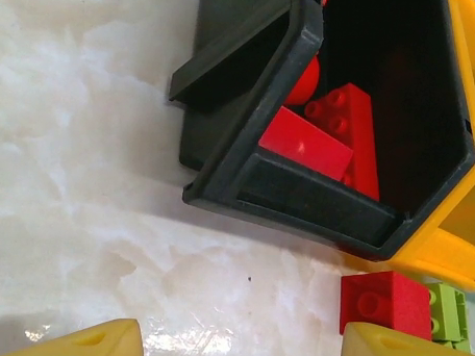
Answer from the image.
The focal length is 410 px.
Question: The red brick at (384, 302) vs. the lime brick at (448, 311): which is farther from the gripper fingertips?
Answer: lime brick

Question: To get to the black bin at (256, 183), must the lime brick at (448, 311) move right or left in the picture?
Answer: left

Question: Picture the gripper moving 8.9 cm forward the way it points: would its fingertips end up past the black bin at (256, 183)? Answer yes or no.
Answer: yes

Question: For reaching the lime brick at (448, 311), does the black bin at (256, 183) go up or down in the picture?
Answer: down

